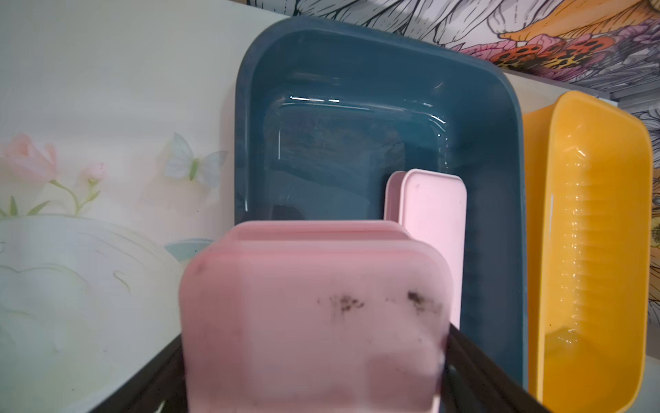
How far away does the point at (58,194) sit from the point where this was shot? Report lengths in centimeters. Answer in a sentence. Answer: The distance from the camera to the point at (58,194) is 15.2 centimeters.
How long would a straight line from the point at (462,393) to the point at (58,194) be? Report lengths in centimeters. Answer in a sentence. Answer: The vector from the point at (462,393) to the point at (58,194) has a length of 23.8 centimeters.
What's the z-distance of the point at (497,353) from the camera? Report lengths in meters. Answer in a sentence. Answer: The range from the camera to the point at (497,353) is 0.217 meters.
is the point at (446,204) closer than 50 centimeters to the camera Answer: yes
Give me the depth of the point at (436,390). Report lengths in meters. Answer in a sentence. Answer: From where the picture was taken, the point at (436,390) is about 0.072 meters away.
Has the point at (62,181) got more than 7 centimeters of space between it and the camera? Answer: yes
